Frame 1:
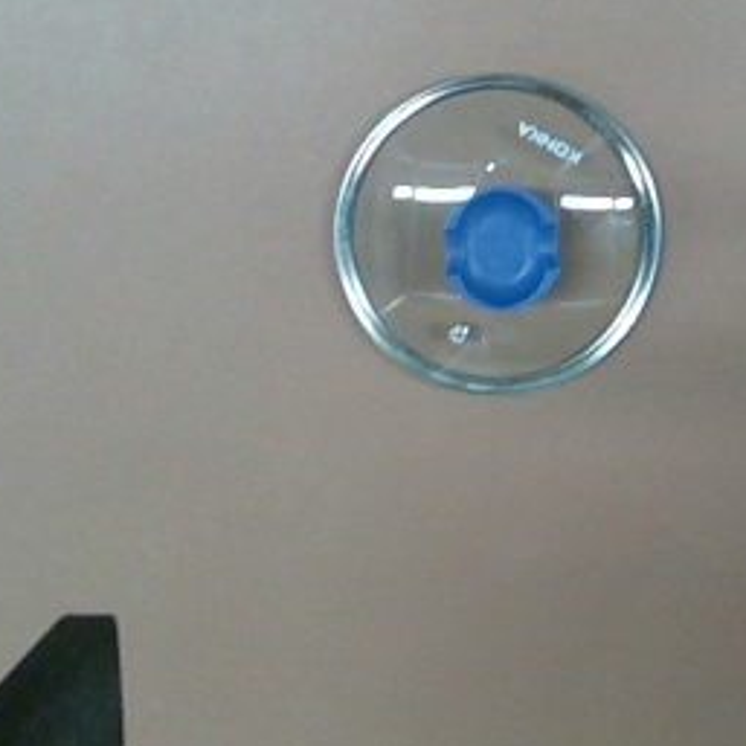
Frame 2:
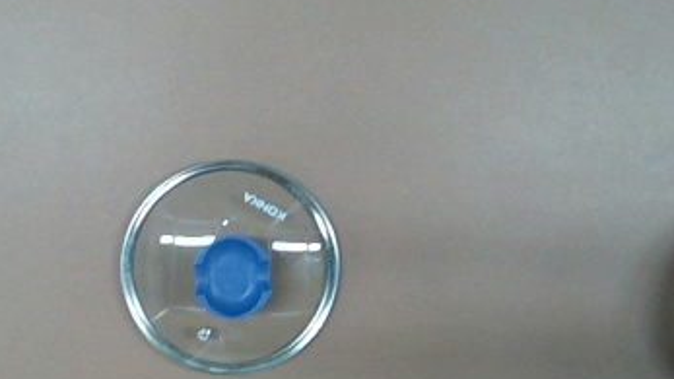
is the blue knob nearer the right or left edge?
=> left
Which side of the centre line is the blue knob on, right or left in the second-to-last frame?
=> right
